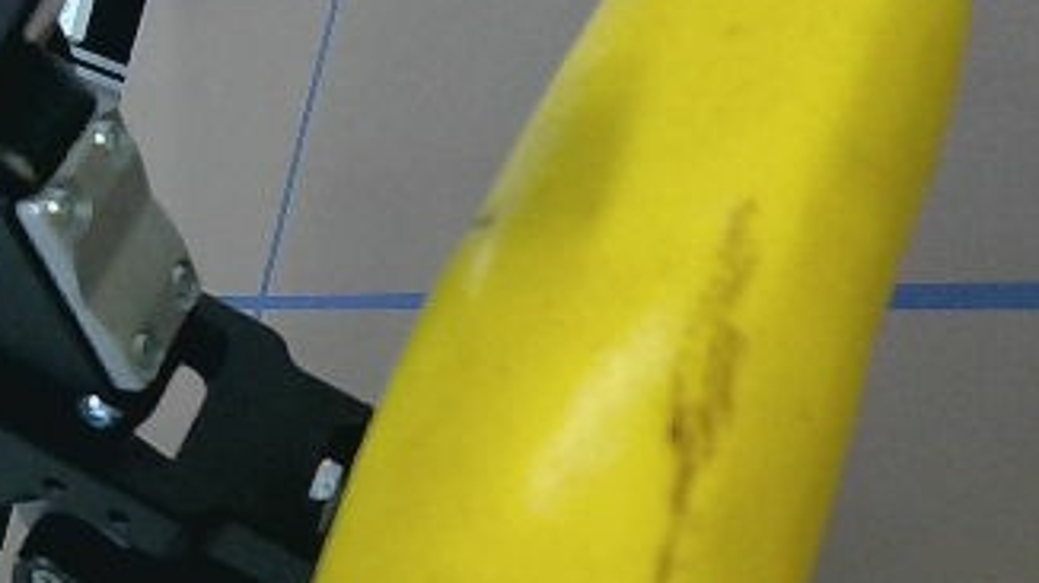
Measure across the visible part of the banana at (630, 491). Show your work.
Physical size ≈ 4.2 cm
Edge pixels: (373, 421), (818, 543)
Size in the image = √((818 - 373)² + (543 - 421)²) = 461 px
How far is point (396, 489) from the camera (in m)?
0.133
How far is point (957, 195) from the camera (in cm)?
53.9
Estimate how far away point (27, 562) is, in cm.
21.9
